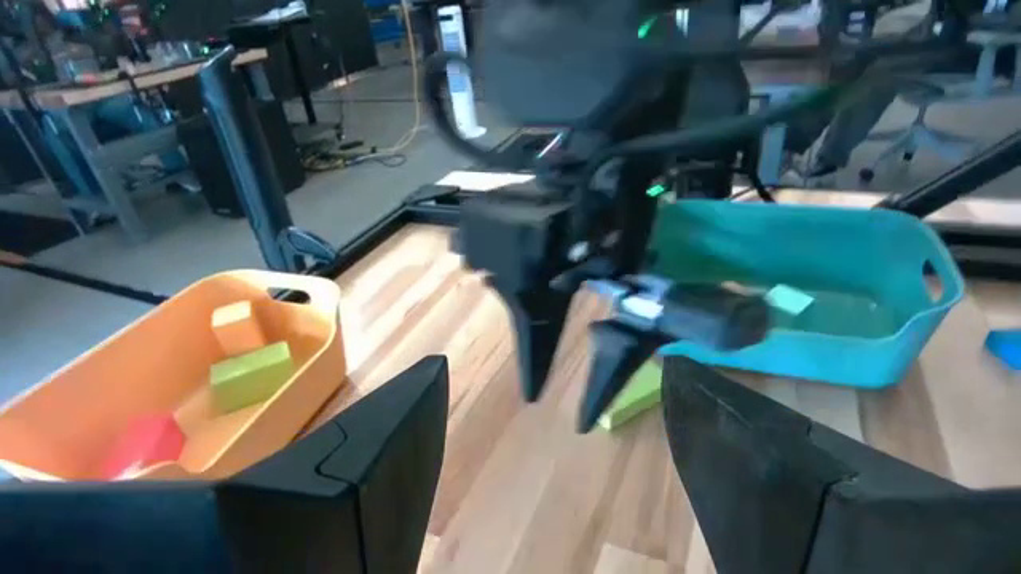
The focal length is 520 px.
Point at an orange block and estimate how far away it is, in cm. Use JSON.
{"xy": [235, 321], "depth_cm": 40.7}
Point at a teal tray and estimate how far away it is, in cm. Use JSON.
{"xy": [852, 255], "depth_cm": 42.8}
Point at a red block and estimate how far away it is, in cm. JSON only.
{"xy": [150, 444], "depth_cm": 34.3}
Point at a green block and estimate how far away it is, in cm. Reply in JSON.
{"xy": [249, 375], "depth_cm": 40.0}
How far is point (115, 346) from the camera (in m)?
0.37
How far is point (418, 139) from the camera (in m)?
3.87
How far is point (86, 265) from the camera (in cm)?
280.2
